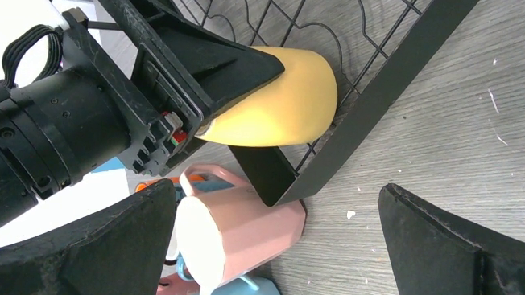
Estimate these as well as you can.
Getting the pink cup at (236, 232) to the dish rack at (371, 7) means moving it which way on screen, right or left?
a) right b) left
a)
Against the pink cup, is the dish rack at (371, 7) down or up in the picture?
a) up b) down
a)
